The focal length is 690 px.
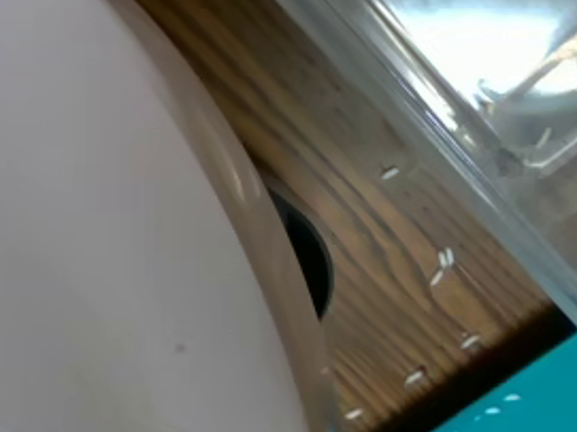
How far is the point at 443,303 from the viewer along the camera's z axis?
0.232 m

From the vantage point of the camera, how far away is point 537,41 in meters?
0.195

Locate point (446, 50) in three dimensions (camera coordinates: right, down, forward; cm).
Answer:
(4.5, -4.7, 19.5)

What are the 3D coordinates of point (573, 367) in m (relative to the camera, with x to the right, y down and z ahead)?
(0.104, 0.055, 0.241)

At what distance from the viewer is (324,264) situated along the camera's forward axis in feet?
0.735

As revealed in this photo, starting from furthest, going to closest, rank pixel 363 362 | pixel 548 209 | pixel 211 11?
pixel 363 362
pixel 548 209
pixel 211 11

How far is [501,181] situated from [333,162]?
5.3 cm

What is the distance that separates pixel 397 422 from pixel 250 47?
0.472ft

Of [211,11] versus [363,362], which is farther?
[363,362]

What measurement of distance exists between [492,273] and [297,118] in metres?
0.085

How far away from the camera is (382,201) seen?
0.711 ft

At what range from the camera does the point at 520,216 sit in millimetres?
218

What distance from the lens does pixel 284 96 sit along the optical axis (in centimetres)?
20.3

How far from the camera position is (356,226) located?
0.220 metres

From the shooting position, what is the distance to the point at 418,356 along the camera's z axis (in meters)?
0.240

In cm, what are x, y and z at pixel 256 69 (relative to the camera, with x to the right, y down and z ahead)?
(-0.9, -4.1, 19.9)

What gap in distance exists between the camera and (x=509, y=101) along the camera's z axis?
0.200 metres

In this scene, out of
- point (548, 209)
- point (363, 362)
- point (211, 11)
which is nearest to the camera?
point (211, 11)

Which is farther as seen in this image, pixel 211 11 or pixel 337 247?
pixel 337 247

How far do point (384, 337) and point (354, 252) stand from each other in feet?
0.116

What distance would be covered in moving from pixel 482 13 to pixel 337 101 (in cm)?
4.7

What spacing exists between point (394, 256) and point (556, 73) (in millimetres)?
74

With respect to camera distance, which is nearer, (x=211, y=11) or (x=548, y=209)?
(x=211, y=11)
